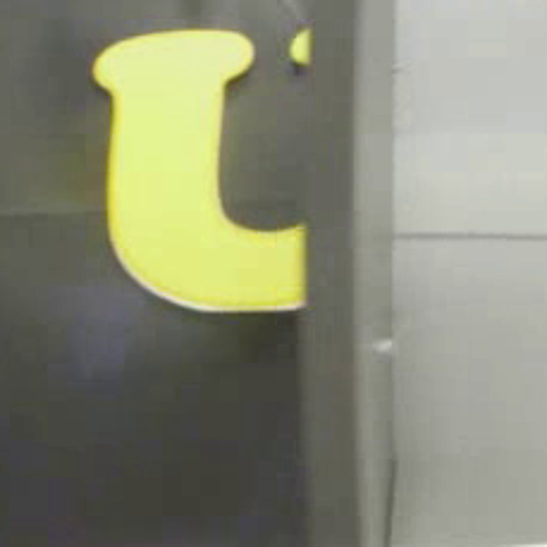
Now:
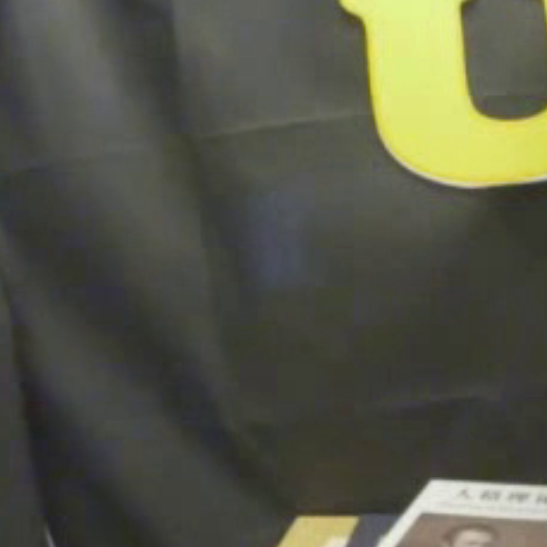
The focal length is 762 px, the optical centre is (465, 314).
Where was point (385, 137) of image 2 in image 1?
[115, 237]
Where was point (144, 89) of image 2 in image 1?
out of view
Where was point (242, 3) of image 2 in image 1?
out of view
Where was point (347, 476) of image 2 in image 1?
out of view
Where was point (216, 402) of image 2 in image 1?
out of view
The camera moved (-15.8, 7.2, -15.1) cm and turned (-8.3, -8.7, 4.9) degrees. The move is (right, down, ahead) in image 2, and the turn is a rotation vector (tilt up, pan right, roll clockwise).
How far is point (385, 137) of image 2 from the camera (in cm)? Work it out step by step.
Same point in image 1: (115, 237)
Lens distortion: too large to triangulate
Depth ≈ 87.5 cm
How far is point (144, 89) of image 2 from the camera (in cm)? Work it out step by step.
Same point in image 1: out of view, so can't triangulate
Depth ≈ 86.4 cm
